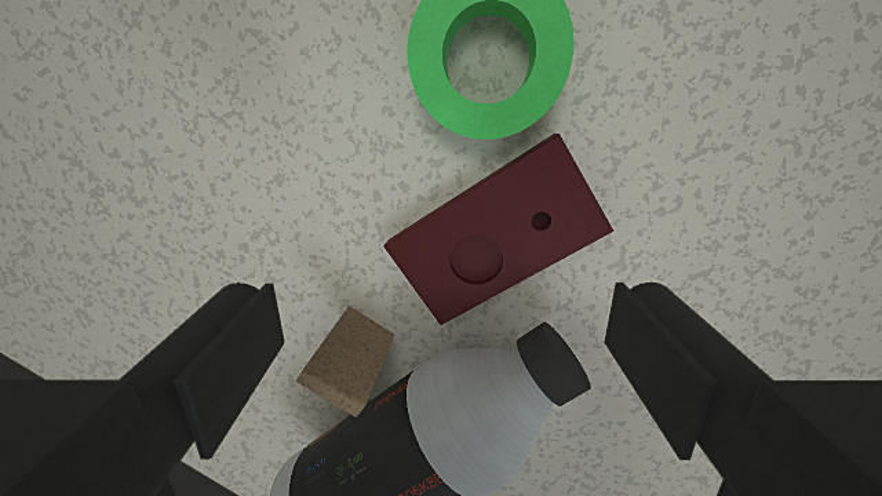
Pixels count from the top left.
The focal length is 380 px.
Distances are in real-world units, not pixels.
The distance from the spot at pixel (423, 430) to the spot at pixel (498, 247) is 7.9 cm.
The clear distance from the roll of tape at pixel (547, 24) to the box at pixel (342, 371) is 9.7 cm.
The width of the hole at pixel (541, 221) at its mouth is 0.8 cm.
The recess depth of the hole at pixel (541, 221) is 0.8 cm.
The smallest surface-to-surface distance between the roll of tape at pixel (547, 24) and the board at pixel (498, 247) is 0.9 cm.
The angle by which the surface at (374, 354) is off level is 90°.
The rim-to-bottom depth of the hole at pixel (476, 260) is 0.4 cm.
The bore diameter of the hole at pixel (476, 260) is 2.3 cm.
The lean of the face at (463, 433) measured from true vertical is 53°.
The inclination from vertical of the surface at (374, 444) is 37°.
